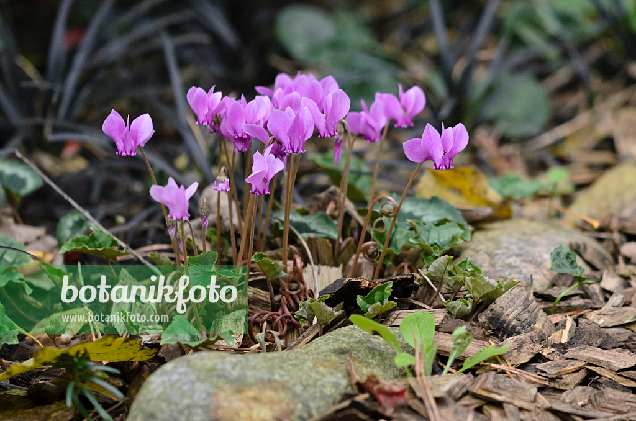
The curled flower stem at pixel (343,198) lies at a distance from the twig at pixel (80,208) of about 14.9 cm.
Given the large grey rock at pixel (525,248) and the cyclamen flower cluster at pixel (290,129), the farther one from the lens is the large grey rock.
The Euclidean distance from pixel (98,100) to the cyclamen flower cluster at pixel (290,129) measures 31.3 cm.
